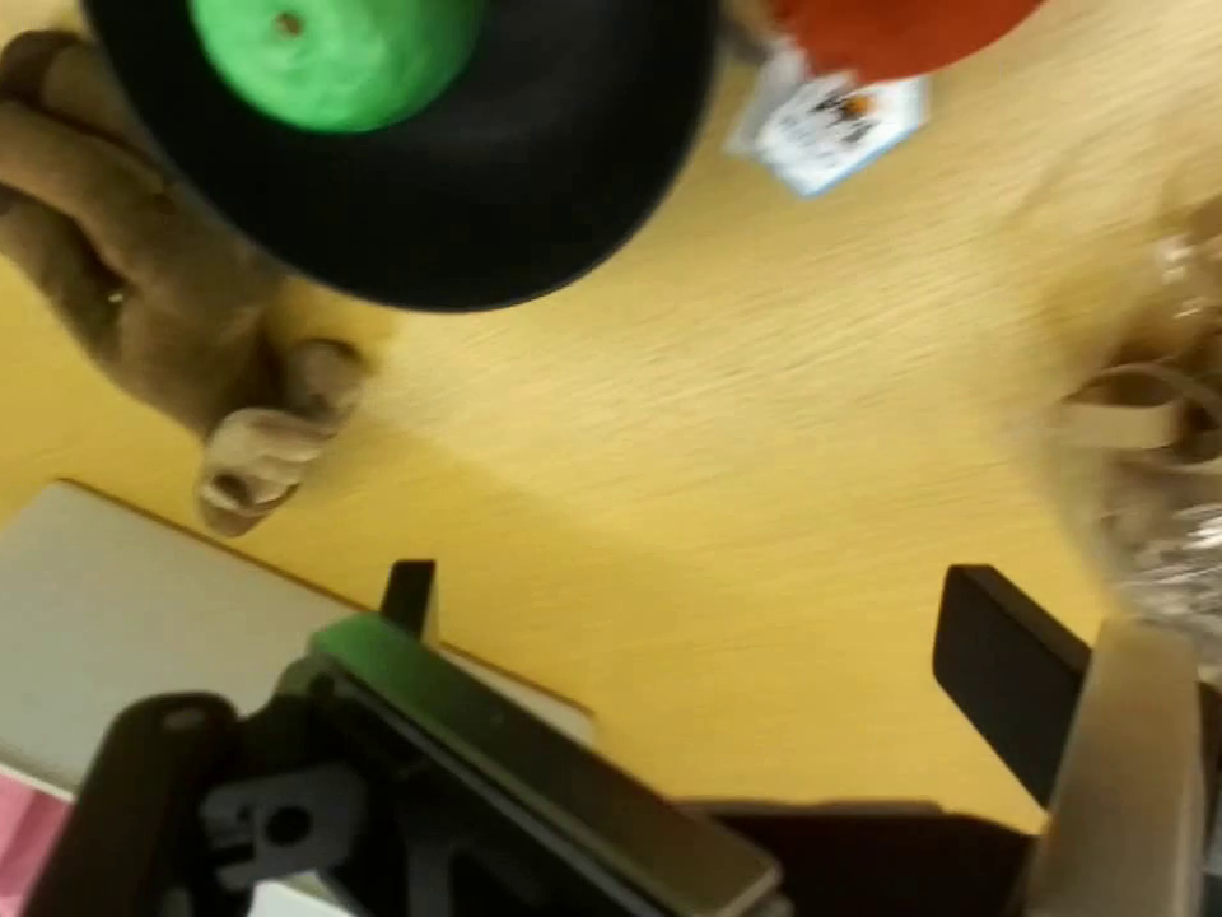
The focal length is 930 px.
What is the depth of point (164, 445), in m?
0.499
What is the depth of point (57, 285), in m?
0.364
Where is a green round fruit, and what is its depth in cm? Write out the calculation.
Pixel: (337, 65)
Edge pixels: (214, 66), (462, 66)
Size in pixels = 462 - 214 = 248 px
True size: about 6.7 cm
Depth = focal length * true size / size in pixels = 930 * 6.7 / 248 = 25.1 cm
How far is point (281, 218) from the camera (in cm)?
30.1
